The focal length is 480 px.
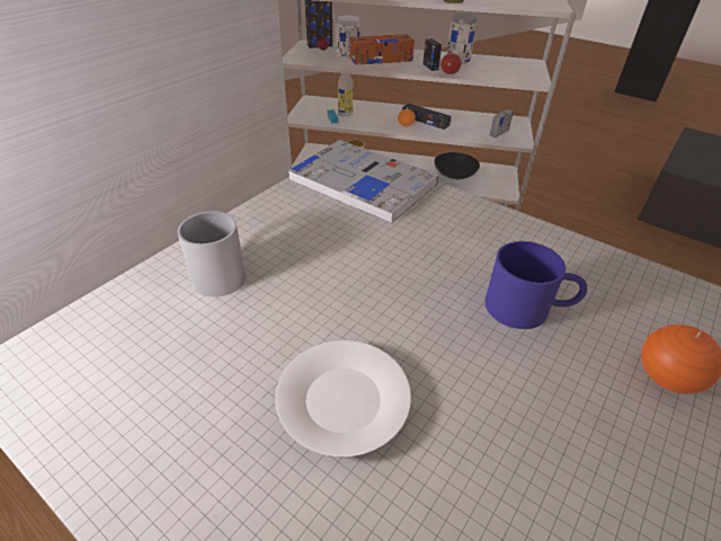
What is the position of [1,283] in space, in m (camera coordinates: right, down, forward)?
(-0.558, 0.020, 0.740)

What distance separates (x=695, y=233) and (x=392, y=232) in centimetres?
176.4

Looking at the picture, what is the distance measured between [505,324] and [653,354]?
17.3 cm

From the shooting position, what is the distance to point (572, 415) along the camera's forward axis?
21.42 inches

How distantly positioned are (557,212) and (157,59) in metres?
1.787

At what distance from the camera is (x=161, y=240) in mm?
956

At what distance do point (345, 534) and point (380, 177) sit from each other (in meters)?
0.616

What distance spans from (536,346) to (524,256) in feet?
0.417

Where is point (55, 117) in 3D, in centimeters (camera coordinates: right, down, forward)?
(-45.2, -22.6, 70.6)

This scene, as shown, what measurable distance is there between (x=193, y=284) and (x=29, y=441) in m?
0.262

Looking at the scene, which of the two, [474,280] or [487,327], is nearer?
[487,327]

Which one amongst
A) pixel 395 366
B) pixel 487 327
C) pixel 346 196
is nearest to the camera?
pixel 395 366

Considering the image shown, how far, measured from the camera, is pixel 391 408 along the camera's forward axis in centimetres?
53.4

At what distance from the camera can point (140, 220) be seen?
89.6 cm

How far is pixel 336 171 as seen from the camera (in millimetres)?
905

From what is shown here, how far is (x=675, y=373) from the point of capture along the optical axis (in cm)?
53.2

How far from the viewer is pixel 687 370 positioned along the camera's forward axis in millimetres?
525

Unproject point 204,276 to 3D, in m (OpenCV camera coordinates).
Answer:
(-0.213, 0.008, 0.650)

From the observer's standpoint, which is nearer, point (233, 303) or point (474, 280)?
point (233, 303)

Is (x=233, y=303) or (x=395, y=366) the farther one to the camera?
(x=233, y=303)

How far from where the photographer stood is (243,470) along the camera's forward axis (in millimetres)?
488

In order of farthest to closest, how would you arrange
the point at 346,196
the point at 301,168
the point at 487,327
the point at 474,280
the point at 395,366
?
the point at 301,168
the point at 346,196
the point at 474,280
the point at 487,327
the point at 395,366

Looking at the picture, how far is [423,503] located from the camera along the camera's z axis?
18.40 inches
